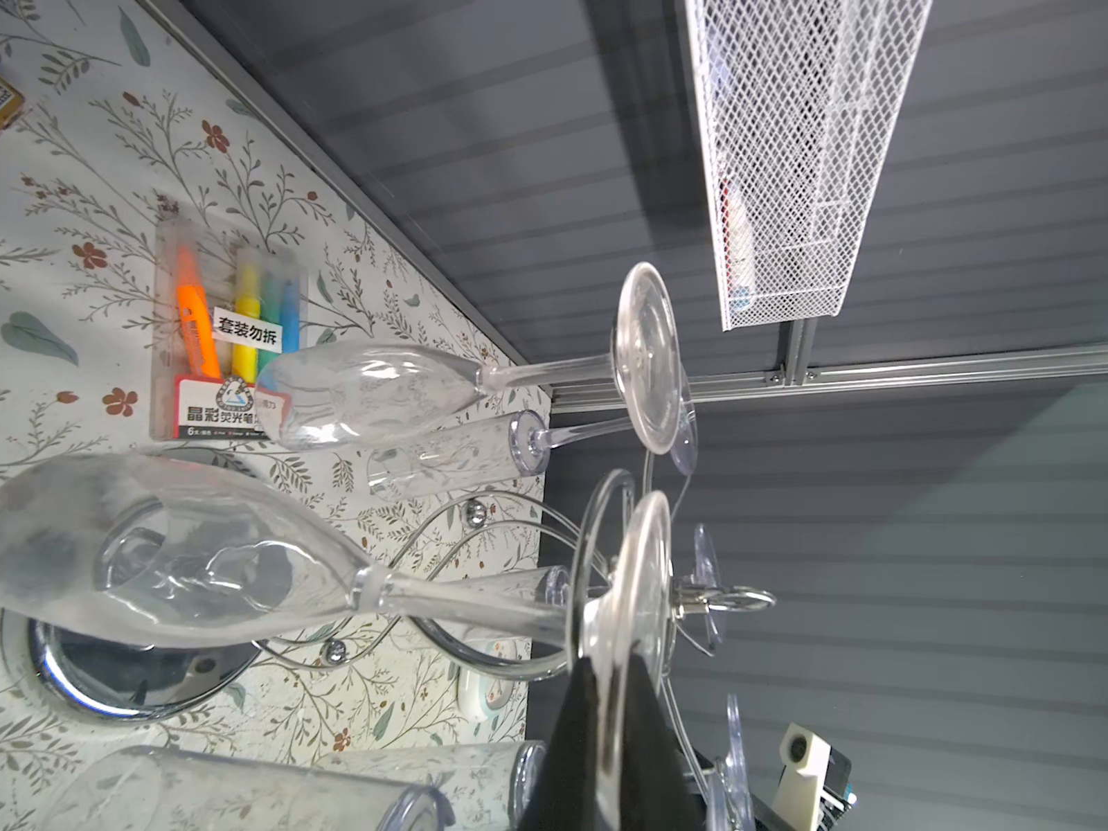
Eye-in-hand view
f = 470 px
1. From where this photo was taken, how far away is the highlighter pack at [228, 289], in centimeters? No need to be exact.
Approx. 34 centimeters.
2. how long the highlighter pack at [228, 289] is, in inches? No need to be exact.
Approx. 6 inches.
